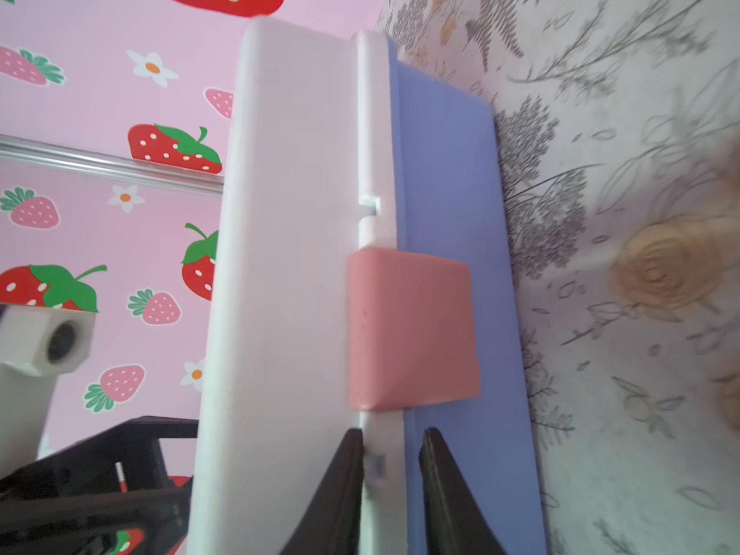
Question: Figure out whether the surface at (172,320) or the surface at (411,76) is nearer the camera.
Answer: The surface at (411,76)

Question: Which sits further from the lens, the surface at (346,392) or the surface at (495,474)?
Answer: The surface at (495,474)

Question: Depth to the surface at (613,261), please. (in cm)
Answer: 10.6 centimetres

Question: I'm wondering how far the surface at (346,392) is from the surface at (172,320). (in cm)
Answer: 72.8 centimetres

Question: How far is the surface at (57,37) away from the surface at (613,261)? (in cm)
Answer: 70.1 centimetres

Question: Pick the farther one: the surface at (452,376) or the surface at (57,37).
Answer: The surface at (57,37)

